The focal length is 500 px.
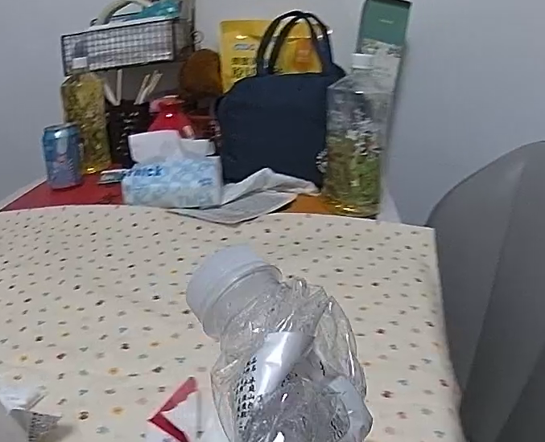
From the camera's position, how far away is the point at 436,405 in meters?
0.340

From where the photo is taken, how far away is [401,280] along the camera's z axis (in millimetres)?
528

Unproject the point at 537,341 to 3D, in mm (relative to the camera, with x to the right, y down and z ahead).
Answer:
(367, 149, 598)

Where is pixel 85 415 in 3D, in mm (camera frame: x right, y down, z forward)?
(-137, 136, 320)

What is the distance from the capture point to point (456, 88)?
1.022m

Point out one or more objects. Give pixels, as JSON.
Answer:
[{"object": "crushed clear plastic bottle", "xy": [280, 367]}]

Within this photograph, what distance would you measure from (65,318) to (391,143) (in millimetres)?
845

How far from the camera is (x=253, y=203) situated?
73.1 cm

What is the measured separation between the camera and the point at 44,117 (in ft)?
3.772

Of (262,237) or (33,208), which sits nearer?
(262,237)

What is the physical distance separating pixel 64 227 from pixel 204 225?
200 millimetres

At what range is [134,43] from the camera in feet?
3.097

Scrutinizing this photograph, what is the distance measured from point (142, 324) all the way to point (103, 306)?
5.5 centimetres

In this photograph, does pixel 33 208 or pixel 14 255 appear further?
pixel 33 208

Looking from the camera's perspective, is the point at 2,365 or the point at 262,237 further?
the point at 262,237

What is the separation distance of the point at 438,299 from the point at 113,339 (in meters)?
0.341

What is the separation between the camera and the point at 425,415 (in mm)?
329

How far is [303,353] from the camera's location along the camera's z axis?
0.126 m
